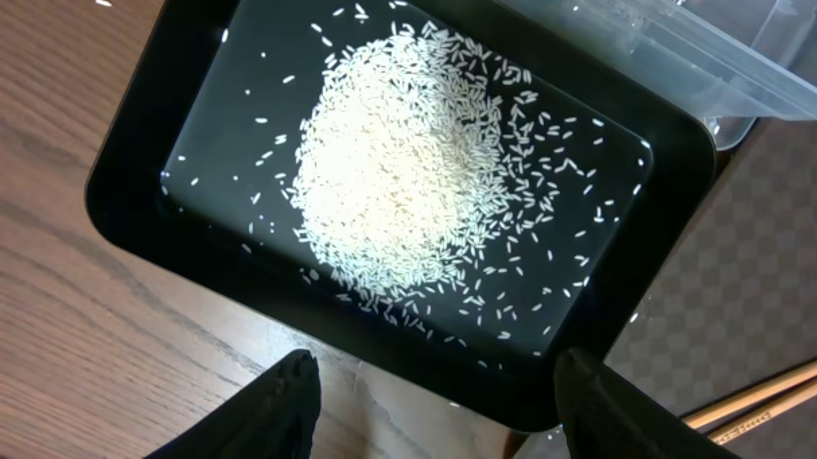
| lateral correction for the black tray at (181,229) | Left. |
| end effector lateral offset to the chopstick at (814,369) | Right: 25.3 centimeters. |
